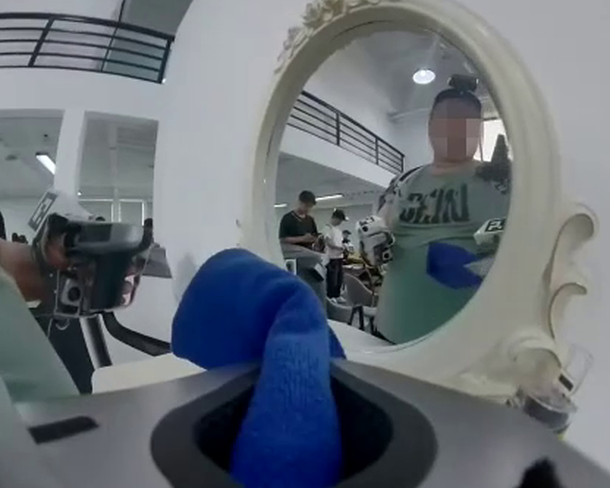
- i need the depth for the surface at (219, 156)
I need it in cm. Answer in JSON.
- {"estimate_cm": 71.9}
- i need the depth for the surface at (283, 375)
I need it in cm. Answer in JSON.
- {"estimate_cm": 7.7}
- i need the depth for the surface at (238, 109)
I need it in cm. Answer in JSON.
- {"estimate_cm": 61.3}
